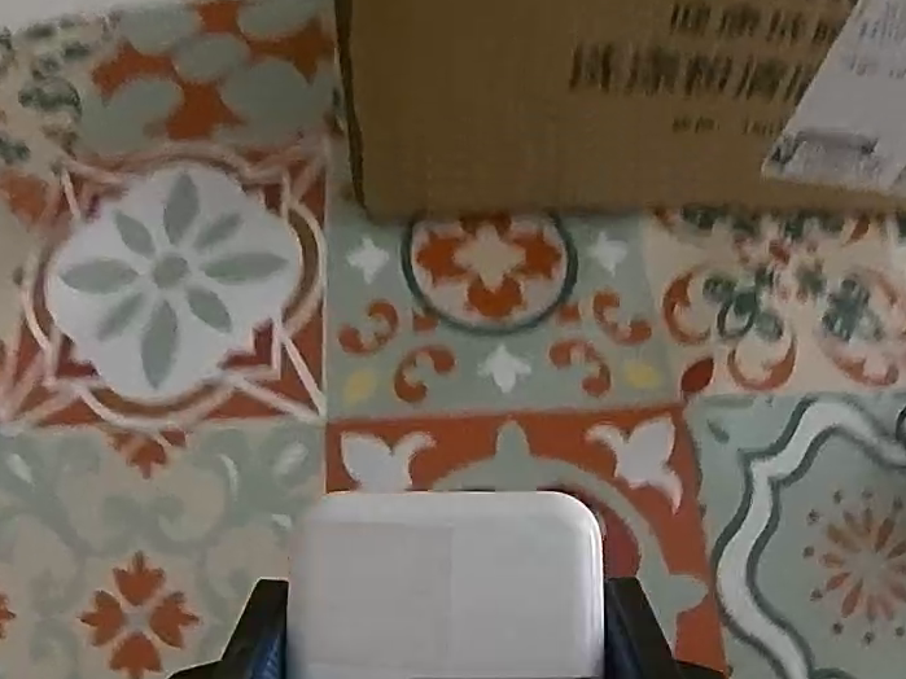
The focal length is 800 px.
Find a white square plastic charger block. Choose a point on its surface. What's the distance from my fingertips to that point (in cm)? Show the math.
Where the fingertips would meet: pixel (443, 608), depth ≈ 13.1 cm
White square plastic charger block: pixel (442, 616), depth ≈ 10.4 cm
Ahead = object depth - fingertip depth = 10.4 - 13.1 = -2.7 cm
Right of the fingertips ≈ 0.0 cm
Down from the fingertips ≈ -0.6 cm
Total distance = √(ahead² + right² + down²) = √((-2.7)² + 0.0² + (-0.6)²) = 2.8 cm
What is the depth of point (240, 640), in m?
0.101
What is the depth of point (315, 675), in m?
0.102
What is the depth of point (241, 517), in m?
0.188
